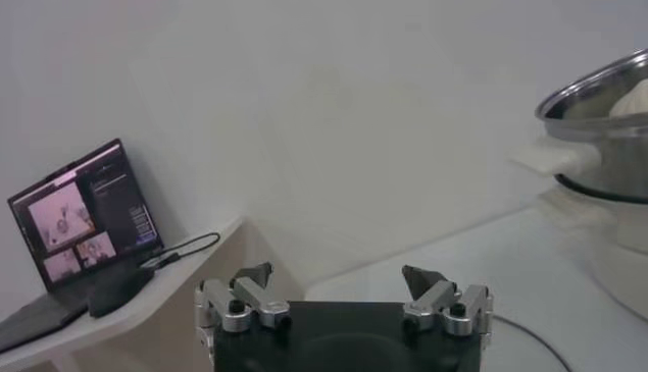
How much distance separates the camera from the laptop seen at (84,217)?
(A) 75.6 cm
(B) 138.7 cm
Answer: A
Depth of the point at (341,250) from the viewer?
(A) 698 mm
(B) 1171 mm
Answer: A
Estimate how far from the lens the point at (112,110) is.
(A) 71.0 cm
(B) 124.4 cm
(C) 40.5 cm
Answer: A
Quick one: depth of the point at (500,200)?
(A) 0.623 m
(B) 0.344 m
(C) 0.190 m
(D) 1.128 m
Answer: A
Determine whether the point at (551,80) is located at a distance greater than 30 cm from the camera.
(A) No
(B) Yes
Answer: B
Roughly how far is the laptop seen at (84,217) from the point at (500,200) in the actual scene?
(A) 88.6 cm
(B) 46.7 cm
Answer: A
